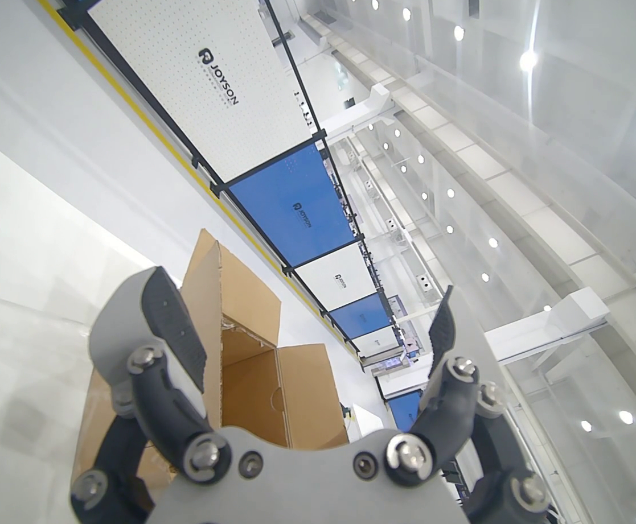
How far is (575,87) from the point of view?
402.5 centimetres

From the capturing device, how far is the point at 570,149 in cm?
455.4

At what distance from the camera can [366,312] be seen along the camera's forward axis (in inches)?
192.26

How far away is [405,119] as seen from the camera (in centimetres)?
737.4

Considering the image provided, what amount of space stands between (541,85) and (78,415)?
6696 millimetres

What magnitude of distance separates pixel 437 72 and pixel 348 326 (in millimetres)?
6207

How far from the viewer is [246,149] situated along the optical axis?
7.810 ft

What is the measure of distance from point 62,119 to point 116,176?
0.344 metres

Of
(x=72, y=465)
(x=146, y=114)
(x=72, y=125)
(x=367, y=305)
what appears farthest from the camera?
(x=367, y=305)

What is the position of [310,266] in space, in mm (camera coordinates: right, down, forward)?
(-102, 63, 3719)

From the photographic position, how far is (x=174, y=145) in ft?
7.280

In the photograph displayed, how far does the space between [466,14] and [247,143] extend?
570.8cm

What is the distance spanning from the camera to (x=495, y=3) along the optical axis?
445.0cm

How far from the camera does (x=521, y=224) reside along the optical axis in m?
5.716

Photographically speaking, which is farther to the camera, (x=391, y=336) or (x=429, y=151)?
(x=429, y=151)

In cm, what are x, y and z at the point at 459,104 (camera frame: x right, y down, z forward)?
(322.5, -361.8, 629.9)

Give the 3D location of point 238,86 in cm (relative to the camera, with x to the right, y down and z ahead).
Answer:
(-59.1, -131.4, 202.2)

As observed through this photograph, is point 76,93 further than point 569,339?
No

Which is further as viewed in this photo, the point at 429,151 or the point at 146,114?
the point at 429,151

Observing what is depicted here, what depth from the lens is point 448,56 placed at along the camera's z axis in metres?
5.901

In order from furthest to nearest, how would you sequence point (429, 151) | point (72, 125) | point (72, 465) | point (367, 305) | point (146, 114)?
point (429, 151)
point (367, 305)
point (146, 114)
point (72, 125)
point (72, 465)

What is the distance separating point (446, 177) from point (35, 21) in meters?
7.504

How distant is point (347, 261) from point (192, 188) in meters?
2.224
